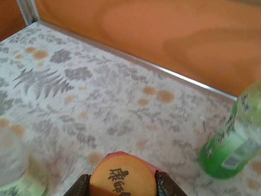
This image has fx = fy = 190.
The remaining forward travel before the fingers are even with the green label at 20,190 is 3.6 in.
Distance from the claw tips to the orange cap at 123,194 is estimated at 0.6 in.
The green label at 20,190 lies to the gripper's left.
